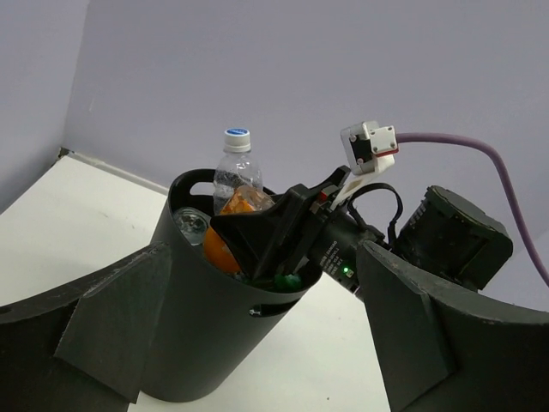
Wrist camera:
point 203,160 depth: 0.77 m
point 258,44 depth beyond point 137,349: 0.51 m
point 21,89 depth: 0.48 m
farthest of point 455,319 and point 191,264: point 191,264
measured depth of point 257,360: 0.54 m
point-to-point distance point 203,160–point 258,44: 0.28 m
